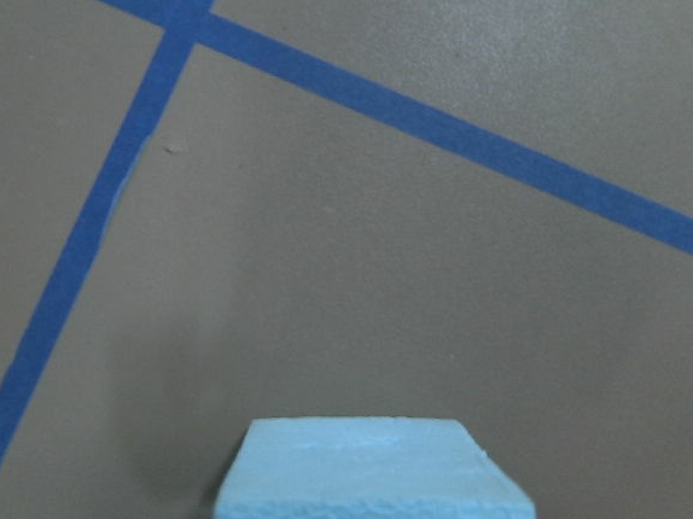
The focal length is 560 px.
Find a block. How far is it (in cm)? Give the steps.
Location: (310, 473)
Opposite edges: (227, 475), (505, 475)
Span in the image = 505 - 227 = 278 px
Physical span ≈ 5.6 cm
Distance from the camera = focal length * physical span / span in the image = 560 * 5.6 / 278 = 11.3 cm
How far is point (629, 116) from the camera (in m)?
0.165
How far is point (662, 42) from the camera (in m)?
0.166
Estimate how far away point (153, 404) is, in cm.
16.4
